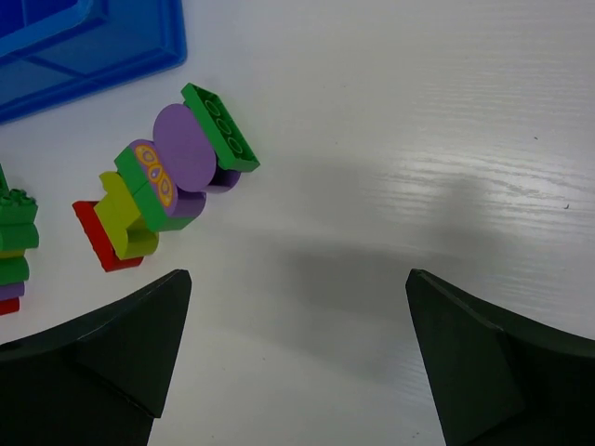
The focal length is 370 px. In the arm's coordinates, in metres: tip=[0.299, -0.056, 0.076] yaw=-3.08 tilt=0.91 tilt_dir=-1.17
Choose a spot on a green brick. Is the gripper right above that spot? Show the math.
Green brick: at (234, 152)
Where the gripper would land: (355, 258)
Offset right in the picture ≈ -0.074 m
Offset up in the picture ≈ 0.069 m
Picture right, in the arm's axes = (cos(yaw), sin(yaw)) = (cos(-3.08), sin(-3.08)) = (-0.998, -0.062)
Picture up, in the arm's axes = (-sin(yaw), cos(yaw)) = (0.062, -0.998)
Move = offset right × picture right + offset up × picture up = -0.074 × (-0.998, -0.062) + 0.069 × (0.062, -0.998) = (0.078, -0.064) m
Target = tip + move = (0.299, -0.056) + (0.078, -0.064) = (0.377, -0.120) m
Distance to move = √(0.078² + (-0.064)²) = 0.101 m
Lined up (within 0.02 m)? 0.101 ≥ 0.02, so no
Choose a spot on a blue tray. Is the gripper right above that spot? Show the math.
Blue tray: at (67, 50)
Where the gripper would land: (355, 258)
Offset right in the picture ≈ -0.179 m
Offset up in the picture ≈ 0.138 m
Picture right, in the arm's axes = (cos(yaw), sin(yaw)) = (cos(-3.08), sin(-3.08)) = (-0.998, -0.062)
Picture up, in the arm's axes = (-sin(yaw), cos(yaw)) = (0.062, -0.998)
Move = offset right × picture right + offset up × picture up = -0.179 × (-0.998, -0.062) + 0.138 × (0.062, -0.998) = (0.187, -0.127) m
Target = tip + move = (0.299, -0.056) + (0.187, -0.127) = (0.486, -0.183) m
Distance to move = √(0.187² + (-0.127)²) = 0.226 m
Lined up (within 0.02 m)? 0.226 ≥ 0.02, so no
